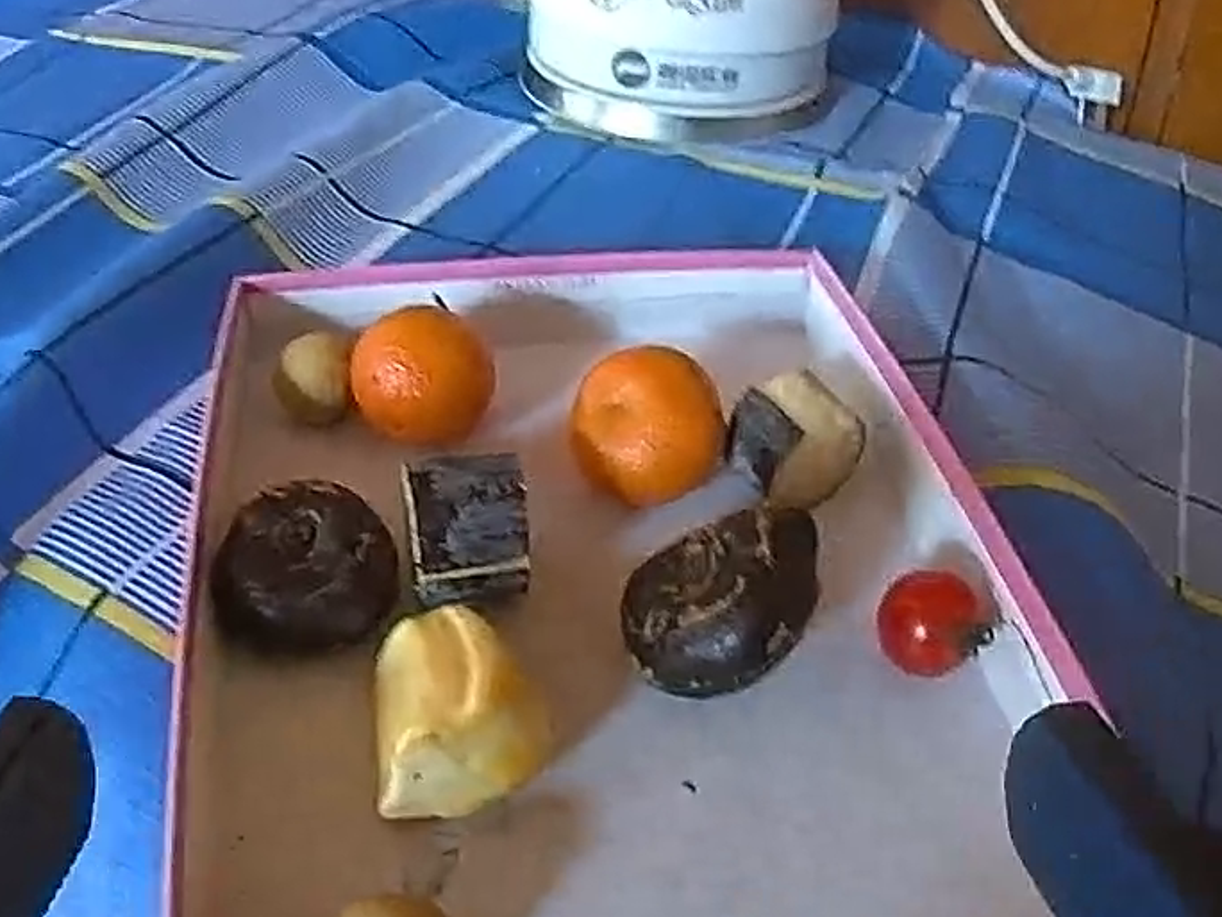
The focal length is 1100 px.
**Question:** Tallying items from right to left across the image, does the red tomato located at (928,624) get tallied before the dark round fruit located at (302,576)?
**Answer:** yes

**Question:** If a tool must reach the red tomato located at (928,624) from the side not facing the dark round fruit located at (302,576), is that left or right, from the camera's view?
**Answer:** right

